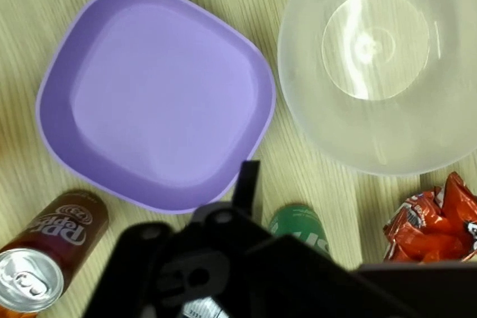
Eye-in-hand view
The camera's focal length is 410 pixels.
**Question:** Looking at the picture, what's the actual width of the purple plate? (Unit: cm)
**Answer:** Approx. 18.4 cm

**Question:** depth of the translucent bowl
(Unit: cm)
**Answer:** Approx. 38.0 cm

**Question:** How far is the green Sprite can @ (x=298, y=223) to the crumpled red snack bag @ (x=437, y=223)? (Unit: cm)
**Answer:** Approx. 14.0 cm

